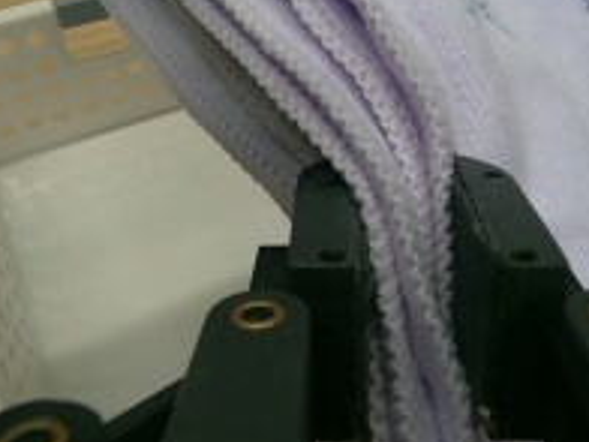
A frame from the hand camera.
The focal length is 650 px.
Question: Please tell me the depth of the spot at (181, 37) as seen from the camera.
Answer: I'd estimate 11.0cm.

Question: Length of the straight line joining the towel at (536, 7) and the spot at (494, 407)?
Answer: About 9.9cm, straight-line.

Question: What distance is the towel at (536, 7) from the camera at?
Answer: About 14.2cm.

